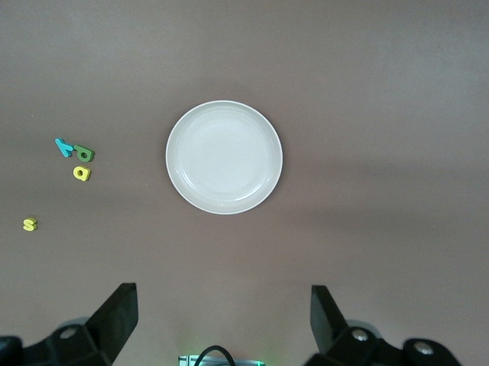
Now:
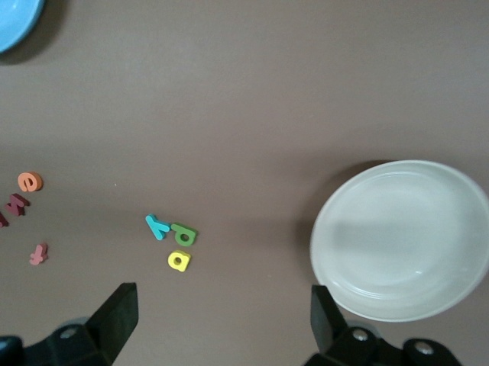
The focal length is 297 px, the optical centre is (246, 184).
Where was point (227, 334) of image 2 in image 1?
[119, 230]
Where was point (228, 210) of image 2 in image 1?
[113, 135]
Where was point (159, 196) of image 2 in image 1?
[64, 124]
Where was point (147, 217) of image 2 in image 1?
[56, 140]
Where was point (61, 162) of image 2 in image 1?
out of view
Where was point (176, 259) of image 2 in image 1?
[79, 171]
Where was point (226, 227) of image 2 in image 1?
[113, 148]
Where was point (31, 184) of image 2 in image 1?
out of view
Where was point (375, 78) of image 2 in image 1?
[205, 46]
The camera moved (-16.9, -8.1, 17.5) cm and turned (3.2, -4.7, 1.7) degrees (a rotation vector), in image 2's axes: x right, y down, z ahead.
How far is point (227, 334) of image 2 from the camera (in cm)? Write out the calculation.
In image 1: (119, 230)
Lens distortion: small
Corrected for the turn = (119, 230) rotated by (-3.2, 4.7, -1.7) degrees = (147, 249)
Disparity in y = 249 - 334 = -85 px
Pixels from centre = 249 - 184 = 65 px
Depth = (focal length * move down - pixels from centre * move ahead) / disparity = (297 * (-8.1) - 65 * 17.5) / (-85) = (-2405.7 - 1137.5) / (-85) = -3543.2 / (-85) = 41.7 cm
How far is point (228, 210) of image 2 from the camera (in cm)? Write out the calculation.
In image 1: (113, 135)
Lens distortion: small
Corrected for the turn = (113, 135) rotated by (-3.2, 4.7, -1.7) degrees = (141, 157)
Disparity in x = 141 - 228 = -87 px
Pixels from centre = 141 - 246 = -105 px
Depth = (focal length * move right - pixels from centre * move ahead) / disparity = (297 * (-16.9) - (-105) * 17.5) / (-87) = (-5019.3 - (-1837.5)) / (-87) = -3181.8 / (-87) = 36.6 cm
